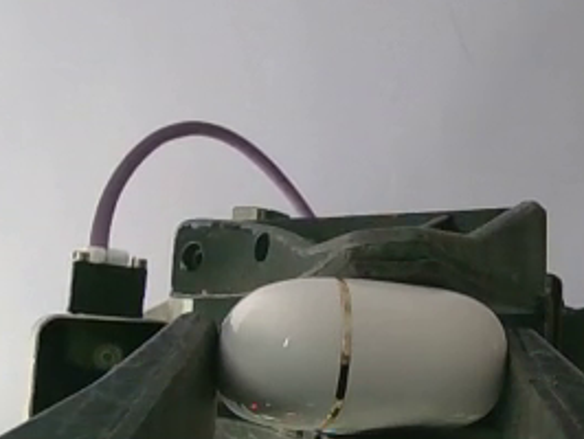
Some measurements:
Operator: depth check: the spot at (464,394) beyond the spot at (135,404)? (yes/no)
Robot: Yes.
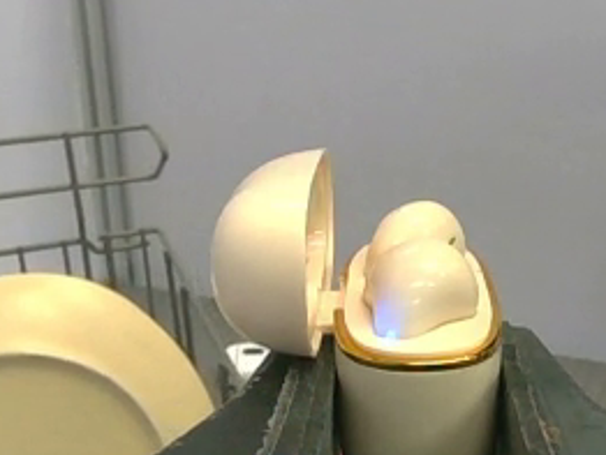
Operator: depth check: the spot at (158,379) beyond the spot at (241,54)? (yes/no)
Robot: No.
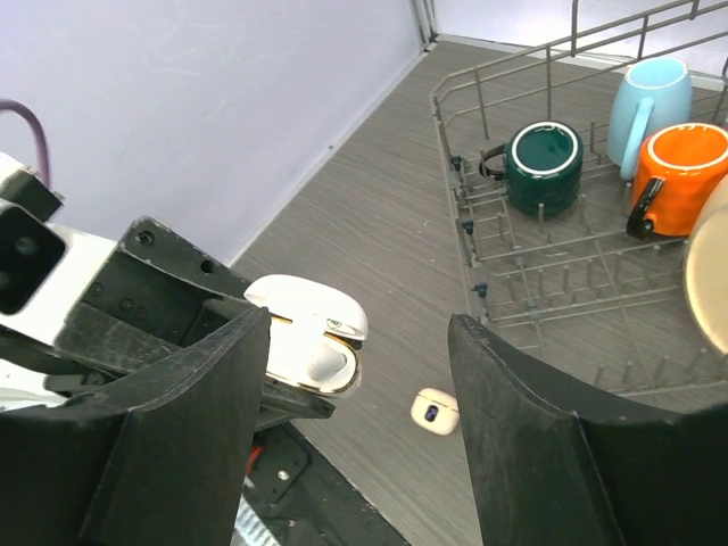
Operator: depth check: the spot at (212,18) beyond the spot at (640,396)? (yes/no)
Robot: Yes.
